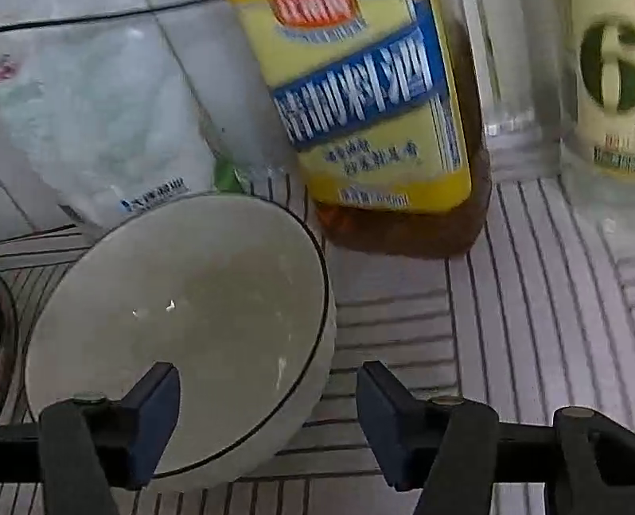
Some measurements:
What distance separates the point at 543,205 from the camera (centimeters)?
It's roughly 26.5 centimeters from the lens.
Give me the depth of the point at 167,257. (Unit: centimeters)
It's roughly 23.5 centimeters from the lens.
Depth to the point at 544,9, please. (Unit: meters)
About 0.232 meters from the camera.
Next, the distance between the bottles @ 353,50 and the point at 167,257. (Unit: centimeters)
11.3 centimeters
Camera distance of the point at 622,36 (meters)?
Estimated at 0.164 meters.
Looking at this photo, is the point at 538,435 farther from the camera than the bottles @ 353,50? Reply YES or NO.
NO
